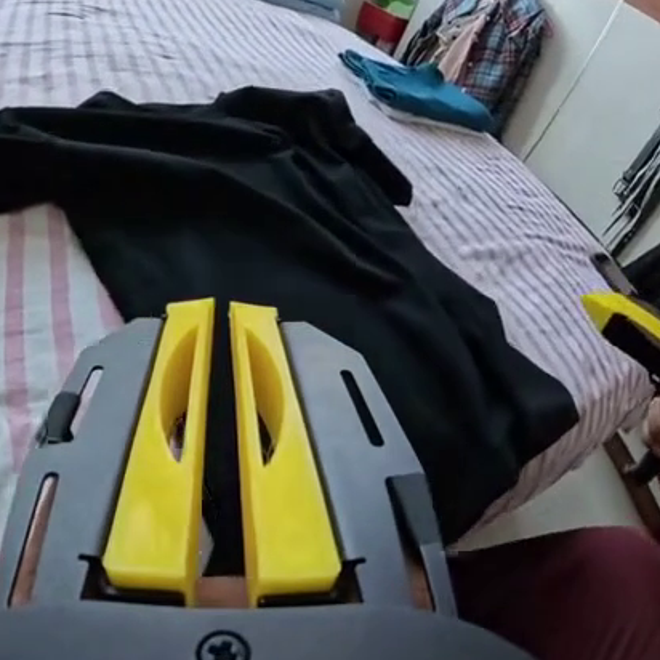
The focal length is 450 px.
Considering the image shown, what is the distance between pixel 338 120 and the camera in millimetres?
690

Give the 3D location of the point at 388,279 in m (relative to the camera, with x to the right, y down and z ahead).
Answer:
(0.068, -0.057, 0.519)

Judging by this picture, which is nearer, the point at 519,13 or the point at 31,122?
the point at 31,122

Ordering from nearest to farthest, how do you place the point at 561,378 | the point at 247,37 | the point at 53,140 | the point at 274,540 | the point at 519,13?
the point at 274,540
the point at 53,140
the point at 561,378
the point at 247,37
the point at 519,13

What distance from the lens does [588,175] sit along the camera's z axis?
1.75 meters

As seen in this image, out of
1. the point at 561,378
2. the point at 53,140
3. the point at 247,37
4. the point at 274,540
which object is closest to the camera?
the point at 274,540

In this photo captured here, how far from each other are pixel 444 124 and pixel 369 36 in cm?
181.6

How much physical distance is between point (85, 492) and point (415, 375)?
0.41m

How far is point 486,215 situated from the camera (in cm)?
85.3

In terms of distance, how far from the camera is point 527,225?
908mm

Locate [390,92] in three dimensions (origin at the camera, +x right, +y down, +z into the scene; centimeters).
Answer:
(17.2, -57.3, 103.1)

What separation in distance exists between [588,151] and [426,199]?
1427mm

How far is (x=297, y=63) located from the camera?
1.06 m

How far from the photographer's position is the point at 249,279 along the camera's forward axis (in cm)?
44.3

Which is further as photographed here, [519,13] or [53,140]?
[519,13]

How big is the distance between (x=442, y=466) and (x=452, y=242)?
41.9 cm

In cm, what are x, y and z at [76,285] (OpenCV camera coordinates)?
(-22.1, -3.8, 35.2)

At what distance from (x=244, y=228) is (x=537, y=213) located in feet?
2.57

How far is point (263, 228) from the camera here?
500 millimetres

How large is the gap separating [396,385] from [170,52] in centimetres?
82.5

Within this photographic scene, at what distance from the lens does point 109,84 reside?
614 mm

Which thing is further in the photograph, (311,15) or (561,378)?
(311,15)

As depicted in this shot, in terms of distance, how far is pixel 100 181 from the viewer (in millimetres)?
409
